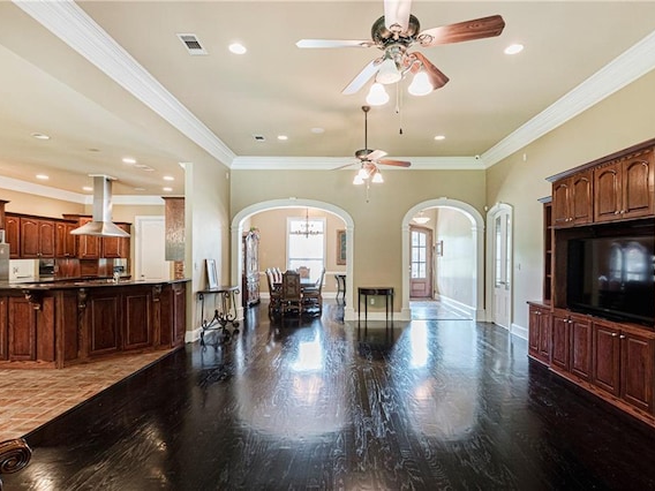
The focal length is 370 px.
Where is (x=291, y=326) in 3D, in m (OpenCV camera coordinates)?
(-0.71, 1.63, 7.38)

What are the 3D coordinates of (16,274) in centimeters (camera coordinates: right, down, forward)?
(-719, 68, 885)

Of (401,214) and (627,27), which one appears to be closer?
(627,27)

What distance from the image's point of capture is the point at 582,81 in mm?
4249

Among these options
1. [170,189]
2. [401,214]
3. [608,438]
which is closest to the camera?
[608,438]

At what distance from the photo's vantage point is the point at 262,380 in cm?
421

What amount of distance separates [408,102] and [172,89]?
306 centimetres

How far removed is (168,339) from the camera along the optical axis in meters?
5.67

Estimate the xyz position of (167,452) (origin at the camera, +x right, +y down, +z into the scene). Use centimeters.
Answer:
(-116, 151, 273)

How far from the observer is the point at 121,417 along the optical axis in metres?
3.33

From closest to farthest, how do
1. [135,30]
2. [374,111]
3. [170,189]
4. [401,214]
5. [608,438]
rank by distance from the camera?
[608,438]
[135,30]
[374,111]
[401,214]
[170,189]

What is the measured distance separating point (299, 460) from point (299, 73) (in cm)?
385

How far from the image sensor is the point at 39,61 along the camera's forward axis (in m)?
3.12

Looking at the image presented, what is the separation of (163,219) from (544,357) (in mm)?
9947

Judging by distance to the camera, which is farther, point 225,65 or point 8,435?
point 225,65

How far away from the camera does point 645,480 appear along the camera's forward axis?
2272 mm

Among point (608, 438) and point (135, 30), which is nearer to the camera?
point (608, 438)

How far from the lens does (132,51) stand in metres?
3.85

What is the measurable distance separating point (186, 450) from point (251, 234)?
8.07 meters

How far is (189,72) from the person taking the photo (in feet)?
13.9

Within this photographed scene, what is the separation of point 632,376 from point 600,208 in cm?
162

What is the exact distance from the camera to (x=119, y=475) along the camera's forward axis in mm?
2464

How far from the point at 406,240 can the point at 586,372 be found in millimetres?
4605
